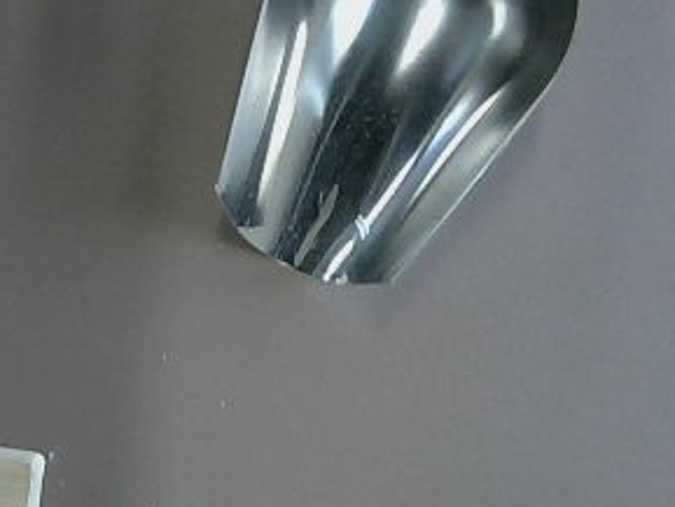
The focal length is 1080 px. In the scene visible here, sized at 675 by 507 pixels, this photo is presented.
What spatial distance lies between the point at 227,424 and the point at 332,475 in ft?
0.14

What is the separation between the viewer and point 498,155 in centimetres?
38.8

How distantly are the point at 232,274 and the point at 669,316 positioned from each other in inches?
6.07

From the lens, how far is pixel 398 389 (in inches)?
15.22

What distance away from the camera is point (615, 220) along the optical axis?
39.0cm

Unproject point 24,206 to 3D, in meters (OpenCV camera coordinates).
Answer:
(-0.112, -0.017, 0.378)

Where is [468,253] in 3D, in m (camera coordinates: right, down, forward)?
(0.046, 0.000, 0.388)

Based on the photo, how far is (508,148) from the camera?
388 mm

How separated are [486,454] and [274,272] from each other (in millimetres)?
99

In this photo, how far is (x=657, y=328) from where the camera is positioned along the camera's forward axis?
0.39m

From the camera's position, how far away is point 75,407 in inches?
14.94

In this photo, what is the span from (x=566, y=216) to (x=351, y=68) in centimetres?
9.5

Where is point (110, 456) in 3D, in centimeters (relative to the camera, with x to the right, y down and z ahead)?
(-8.1, 7.3, 38.0)

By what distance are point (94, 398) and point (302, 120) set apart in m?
0.12

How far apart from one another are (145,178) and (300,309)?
0.07 meters

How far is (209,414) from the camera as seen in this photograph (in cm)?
38.3

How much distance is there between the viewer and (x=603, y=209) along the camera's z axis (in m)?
0.39

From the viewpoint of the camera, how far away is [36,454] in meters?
0.37
